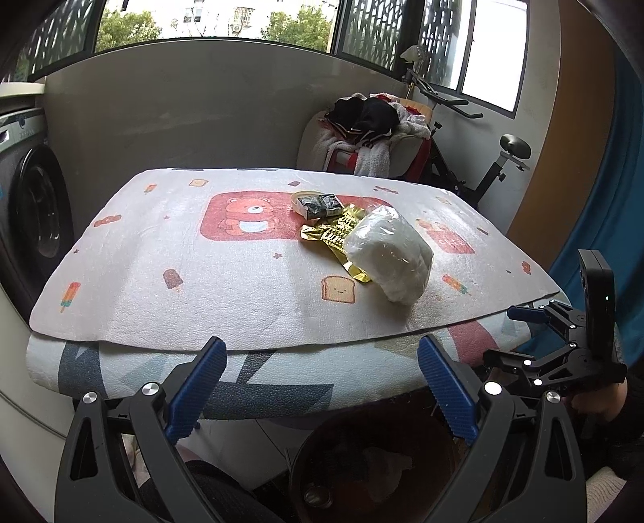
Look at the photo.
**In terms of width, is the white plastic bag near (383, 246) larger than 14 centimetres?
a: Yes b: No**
b

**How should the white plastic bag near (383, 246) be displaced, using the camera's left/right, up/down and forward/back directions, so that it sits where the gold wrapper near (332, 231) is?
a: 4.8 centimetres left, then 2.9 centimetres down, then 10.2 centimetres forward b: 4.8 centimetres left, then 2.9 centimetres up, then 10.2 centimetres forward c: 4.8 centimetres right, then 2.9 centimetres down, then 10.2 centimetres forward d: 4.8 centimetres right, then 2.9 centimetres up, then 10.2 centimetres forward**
b

